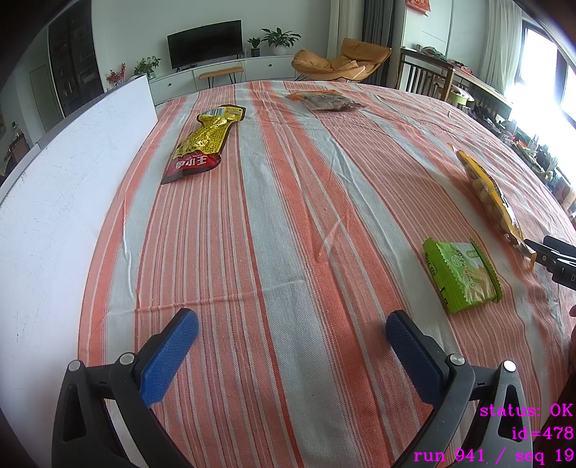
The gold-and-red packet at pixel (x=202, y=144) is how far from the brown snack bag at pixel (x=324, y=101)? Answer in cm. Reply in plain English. The vector from the brown snack bag at pixel (x=324, y=101) to the gold-and-red packet at pixel (x=202, y=144) has a length of 19.3 centimetres.
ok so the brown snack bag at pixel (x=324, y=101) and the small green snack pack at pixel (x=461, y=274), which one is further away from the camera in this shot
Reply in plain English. Ranking the brown snack bag at pixel (x=324, y=101) and the small green snack pack at pixel (x=461, y=274) by depth, the farther comes out as the brown snack bag.
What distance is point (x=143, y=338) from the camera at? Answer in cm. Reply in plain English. Point (x=143, y=338) sits 10.1 centimetres from the camera.
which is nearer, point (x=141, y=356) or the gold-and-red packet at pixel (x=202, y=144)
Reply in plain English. Between point (x=141, y=356) and the gold-and-red packet at pixel (x=202, y=144), the one closer to the camera is point (x=141, y=356).
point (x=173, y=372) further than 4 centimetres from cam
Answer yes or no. Yes
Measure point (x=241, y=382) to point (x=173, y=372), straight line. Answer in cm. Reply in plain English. The straight-line distance between point (x=241, y=382) and point (x=173, y=372) is 3.4 centimetres.
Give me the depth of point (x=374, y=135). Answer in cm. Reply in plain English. Seen from the camera, point (x=374, y=135) lies at a depth of 24.1 centimetres.
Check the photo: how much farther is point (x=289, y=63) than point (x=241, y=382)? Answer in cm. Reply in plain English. Relative to point (x=241, y=382), point (x=289, y=63) is further back by 182.7 centimetres.
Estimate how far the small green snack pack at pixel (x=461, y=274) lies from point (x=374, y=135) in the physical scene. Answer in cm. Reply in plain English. The vector from point (x=374, y=135) to the small green snack pack at pixel (x=461, y=274) has a length of 20.5 centimetres.
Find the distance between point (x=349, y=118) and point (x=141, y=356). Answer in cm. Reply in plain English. A straight line from point (x=349, y=118) to point (x=141, y=356) would be 33.5 centimetres long.
